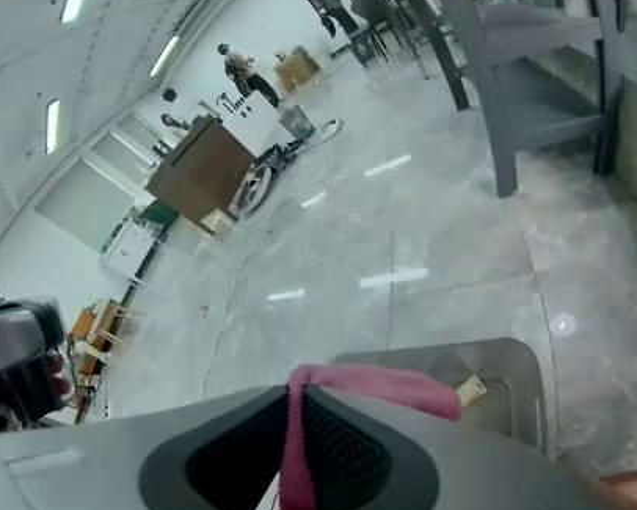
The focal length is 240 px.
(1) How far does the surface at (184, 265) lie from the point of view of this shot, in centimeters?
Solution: approx. 224.0 centimeters
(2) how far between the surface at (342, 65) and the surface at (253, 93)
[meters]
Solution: approx. 1.497 meters
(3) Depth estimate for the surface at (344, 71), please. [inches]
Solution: approx. 114.9 inches
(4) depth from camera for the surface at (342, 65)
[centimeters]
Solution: approx. 328.3 centimeters
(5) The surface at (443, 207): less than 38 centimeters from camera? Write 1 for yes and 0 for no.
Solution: 0
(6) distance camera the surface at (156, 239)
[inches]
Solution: approx. 162.7 inches
